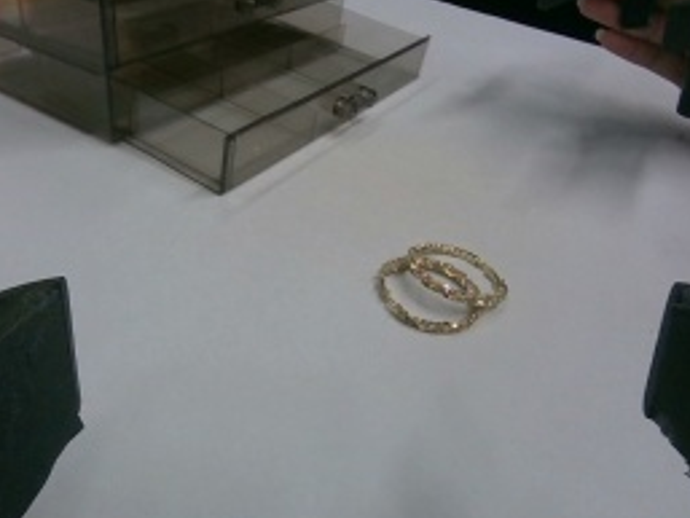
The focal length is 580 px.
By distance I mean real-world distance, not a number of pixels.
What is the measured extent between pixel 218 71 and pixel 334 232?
163 mm

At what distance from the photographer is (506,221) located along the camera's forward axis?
299 mm

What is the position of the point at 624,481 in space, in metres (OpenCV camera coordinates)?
(0.088, 0.070, 0.186)

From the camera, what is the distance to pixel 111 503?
151 mm

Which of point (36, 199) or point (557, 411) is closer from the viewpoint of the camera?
point (557, 411)

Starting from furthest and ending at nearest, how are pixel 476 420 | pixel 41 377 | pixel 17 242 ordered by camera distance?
1. pixel 17 242
2. pixel 476 420
3. pixel 41 377

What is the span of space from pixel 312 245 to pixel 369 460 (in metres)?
0.107

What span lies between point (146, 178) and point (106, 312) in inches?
3.65

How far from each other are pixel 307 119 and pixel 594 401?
0.195 metres

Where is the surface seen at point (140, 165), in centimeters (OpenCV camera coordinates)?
(-10.1, -4.7, 28.4)

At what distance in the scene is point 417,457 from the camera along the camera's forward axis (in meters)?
0.179

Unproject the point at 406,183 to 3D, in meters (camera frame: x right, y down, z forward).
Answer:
(0.032, -0.039, 0.312)

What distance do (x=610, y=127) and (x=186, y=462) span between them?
37.7cm

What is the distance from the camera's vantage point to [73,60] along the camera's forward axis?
0.276m

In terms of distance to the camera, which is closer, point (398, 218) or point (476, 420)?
point (476, 420)

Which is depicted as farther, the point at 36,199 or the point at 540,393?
the point at 36,199

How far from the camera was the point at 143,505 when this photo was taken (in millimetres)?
152

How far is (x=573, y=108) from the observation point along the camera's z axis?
439 millimetres

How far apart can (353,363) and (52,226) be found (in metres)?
0.139

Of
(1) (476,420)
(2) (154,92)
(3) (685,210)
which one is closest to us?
(1) (476,420)

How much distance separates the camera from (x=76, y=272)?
0.715 ft

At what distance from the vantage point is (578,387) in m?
0.215

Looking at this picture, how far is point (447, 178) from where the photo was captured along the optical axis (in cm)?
32.4
